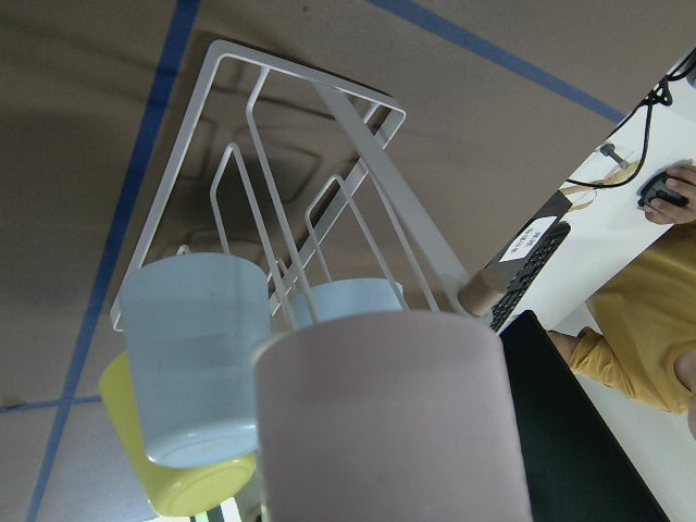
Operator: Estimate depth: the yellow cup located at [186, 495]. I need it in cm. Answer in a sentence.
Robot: The yellow cup located at [186, 495] is at a depth of 25.6 cm.
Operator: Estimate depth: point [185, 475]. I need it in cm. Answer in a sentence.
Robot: Point [185, 475] is at a depth of 24.4 cm.
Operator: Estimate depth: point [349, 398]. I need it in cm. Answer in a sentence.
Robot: Point [349, 398] is at a depth of 10.8 cm.
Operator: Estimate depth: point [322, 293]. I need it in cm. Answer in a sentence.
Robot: Point [322, 293] is at a depth of 30.1 cm.
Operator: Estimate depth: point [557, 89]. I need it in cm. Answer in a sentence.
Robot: Point [557, 89] is at a depth of 39.1 cm.
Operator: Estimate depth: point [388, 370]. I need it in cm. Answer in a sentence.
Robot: Point [388, 370] is at a depth of 10.8 cm.
